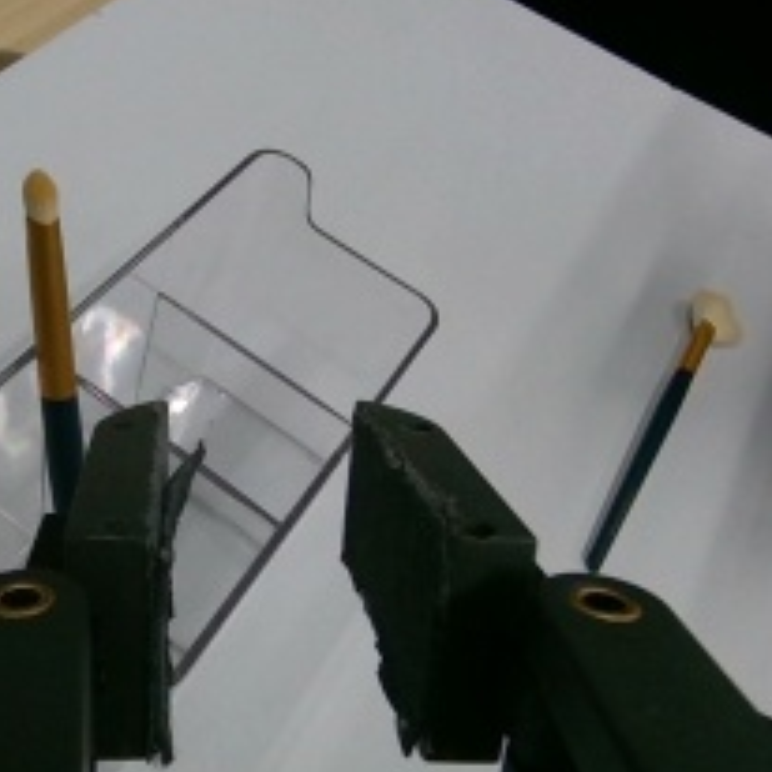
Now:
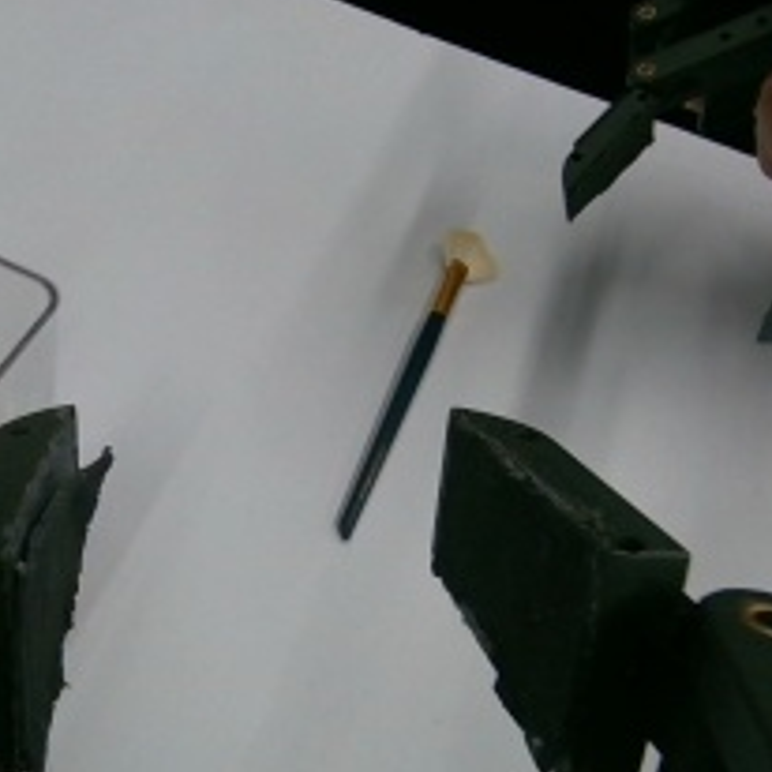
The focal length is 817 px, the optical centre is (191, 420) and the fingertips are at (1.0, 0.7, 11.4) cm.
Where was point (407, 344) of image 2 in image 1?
[654, 395]
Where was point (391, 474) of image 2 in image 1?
[633, 517]
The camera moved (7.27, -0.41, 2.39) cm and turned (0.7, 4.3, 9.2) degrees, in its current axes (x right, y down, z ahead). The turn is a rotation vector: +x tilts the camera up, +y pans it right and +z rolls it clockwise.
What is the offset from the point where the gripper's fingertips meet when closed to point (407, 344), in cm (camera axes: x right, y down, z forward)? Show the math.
Same point in image 1: (654, 395)
Lens distortion: small
Corrected for the turn = (654, 395) rotated by (-0.7, -4.3, -9.2) degrees = (567, 340)
Shift in x = 567 − 407 = 160 px
Pixels from centre = 567 − 191 = 376 px
Depth = (focal length × move right − pixels from centre × move ahead) / shift = (817 × 7.27 − 376 × 2.39) / 160 = (5939.59 − 898.64) / 160 = 5040.95 / 160 = 31.5 cm
Right of the camera = (x − centre x) × depth / focal length = (407 − 191) × 31.5 / 817 = 8.3 cm
Down from the camera = (y − centre y) × depth / focal length = (344 − 420) × 31.5 / 817 = -2.9 cm
From the fingertips = (right, down, depth) − fingertips = (8.3, -2.9, 31.5) − (1.0, 0.7, 11.4) = (7.3, -3.6, 20.1) cm
Between the fingers? no
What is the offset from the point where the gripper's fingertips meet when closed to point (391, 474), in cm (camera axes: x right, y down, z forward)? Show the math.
Same point in image 1: (633, 517)
Lens distortion: small
Corrected for the turn = (633, 517) rotated by (-0.7, -4.3, -9.2) degrees = (567, 459)
Shift in x = 567 − 391 = 176 px
Pixels from centre = 567 − 191 = 376 px
Depth = (focal length × move right − pixels from centre × move ahead) / shift = (817 × 7.27 − 376 × 2.39) / 176 = (5939.59 − 898.64) / 176 = 5040.95 / 176 = 28.6 cm
Right of the camera = (x − centre x) × depth / focal length = (391 − 191) × 28.6 / 817 = 7.0 cm
Down from the camera = (y − centre y) × depth / focal length = (474 − 420) × 28.6 / 817 = 1.9 cm
From the fingertips = (right, down, depth) − fingertips = (7.0, 1.9, 28.6) − (1.0, 0.7, 11.4) = (6.0, 1.2, 17.2) cm
Between the fingers? no
